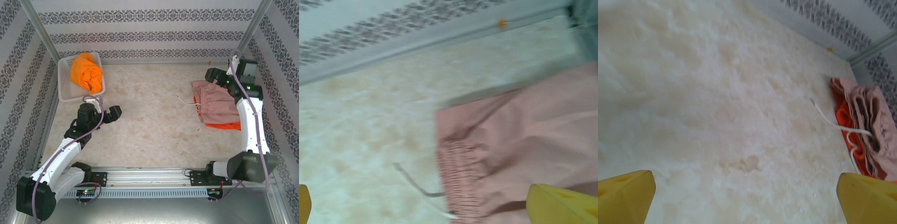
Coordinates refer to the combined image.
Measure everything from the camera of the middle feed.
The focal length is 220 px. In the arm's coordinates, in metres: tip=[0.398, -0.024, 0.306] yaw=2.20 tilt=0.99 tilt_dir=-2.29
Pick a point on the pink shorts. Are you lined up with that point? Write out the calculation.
Pink shorts: at (519, 144)
Going straight down, the gripper lands at: (473, 219)
Gap right in the image ≈ 0.072 m
Gap up in the image ≈ 0.091 m
Image right, in the arm's axes = (cos(yaw), sin(yaw)) = (cos(2.20), sin(2.20)) = (-0.589, 0.808)
Image up, in the arm's axes = (-sin(yaw), cos(yaw)) = (-0.808, -0.589)
Move = gap right × image right + gap up × image up = 0.072 × (-0.589, 0.808) + 0.091 × (-0.808, -0.589) = (-0.116, 0.005) m
Target = tip + move = (0.398, -0.024) + (-0.116, 0.005) = (0.282, -0.019) m
Distance to move = √((-0.116)² + 0.005²) = 0.116 m
Lined up (within 0.02 m)? 0.116 ≥ 0.02, so no
